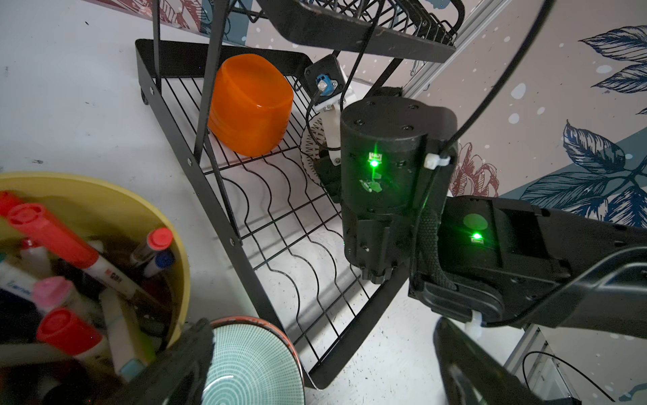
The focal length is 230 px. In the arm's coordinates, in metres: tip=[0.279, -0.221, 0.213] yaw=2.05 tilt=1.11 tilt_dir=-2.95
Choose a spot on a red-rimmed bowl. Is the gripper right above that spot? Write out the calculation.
Red-rimmed bowl: at (280, 336)
Where the gripper would land: (241, 342)
Error right in the image: about 0.028 m
Error up in the image: about 0.004 m
Image right, in the arm's axes = (cos(yaw), sin(yaw)) = (cos(2.05), sin(2.05)) = (-0.461, 0.887)
Image up, in the arm's axes = (-sin(yaw), cos(yaw)) = (-0.887, -0.461)
Move = error right * image right + error up * image up = 0.028 * (-0.461, 0.887) + 0.004 * (-0.887, -0.461) = (-0.016, 0.023) m
New position = tip + move = (0.279, -0.221) + (-0.016, 0.023) = (0.263, -0.198) m
Distance to move = sqrt((-0.016)^2 + 0.023^2) = 0.028 m
Lined up (within 0.02 m)? 0.028 >= 0.02, so no
